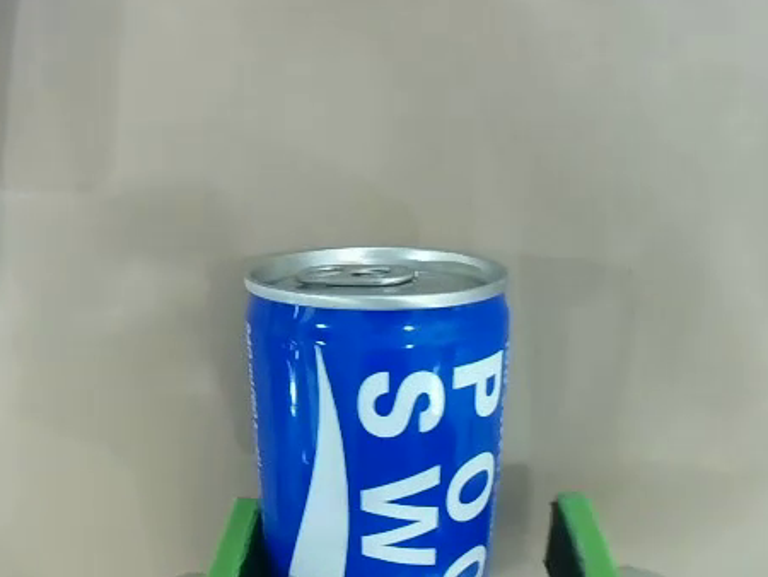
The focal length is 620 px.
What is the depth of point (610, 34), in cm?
12.6
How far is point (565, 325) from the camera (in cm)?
14.8
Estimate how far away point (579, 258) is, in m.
0.14
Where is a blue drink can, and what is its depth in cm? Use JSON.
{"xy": [376, 343], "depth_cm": 9.8}
